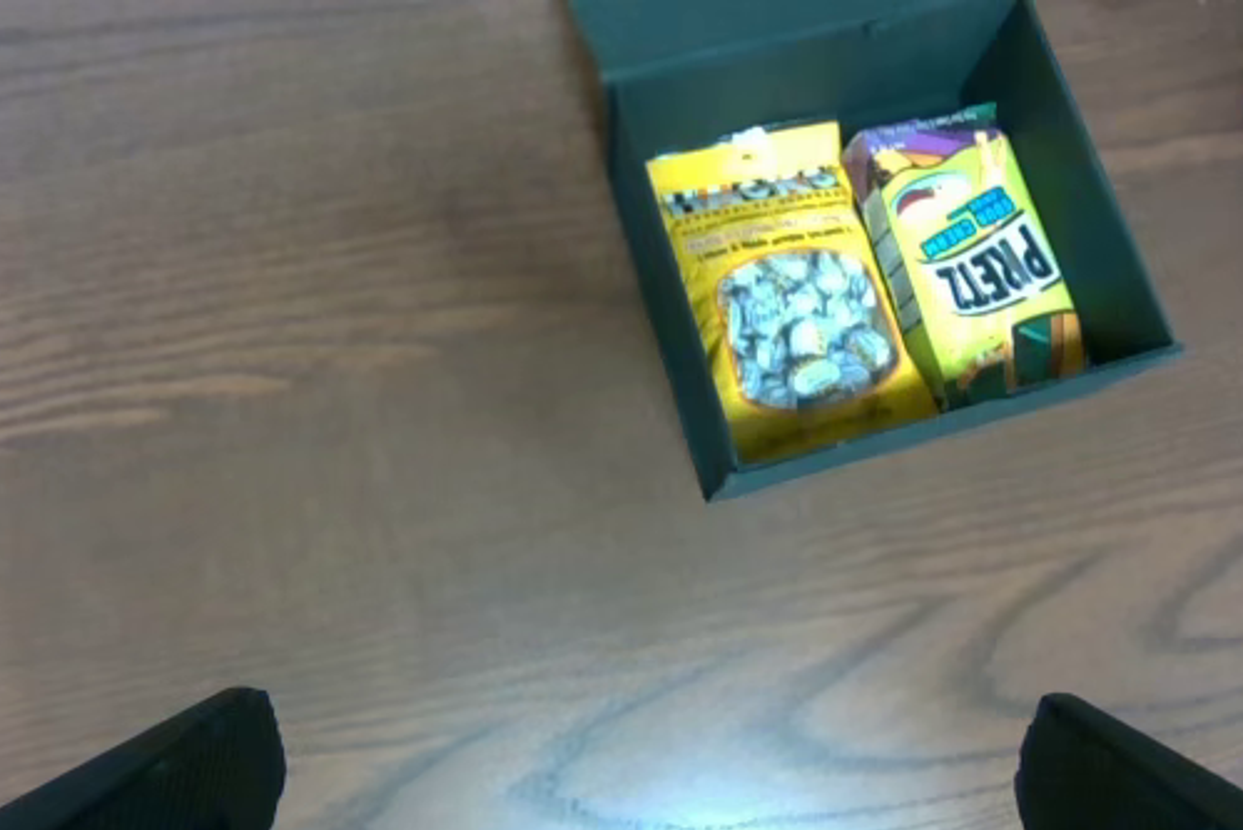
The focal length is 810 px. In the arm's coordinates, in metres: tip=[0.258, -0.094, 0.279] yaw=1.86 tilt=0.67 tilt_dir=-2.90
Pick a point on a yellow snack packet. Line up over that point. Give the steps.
Yellow snack packet: pixel (813, 370)
Where the gripper would land: (614, 653)
Gap right in the picture ≈ 0.088 m
Gap up in the picture ≈ 0.129 m
Picture right, in the arm's axes = (cos(yaw), sin(yaw)) = (cos(1.86), sin(1.86)) = (-0.285, 0.958)
Picture up, in the arm's axes = (-sin(yaw), cos(yaw)) = (-0.958, -0.285)
Move = gap right × picture right + gap up × picture up = 0.088 × (-0.285, 0.958) + 0.129 × (-0.958, -0.285) = (-0.149, 0.048) m
Target = tip + move = (0.258, -0.094) + (-0.149, 0.048) = (0.109, -0.046) m
Length of the move = √((-0.149)² + 0.048²) = 0.157 m
Lined up already (within 0.02 m)? 0.157 ≥ 0.02, so no
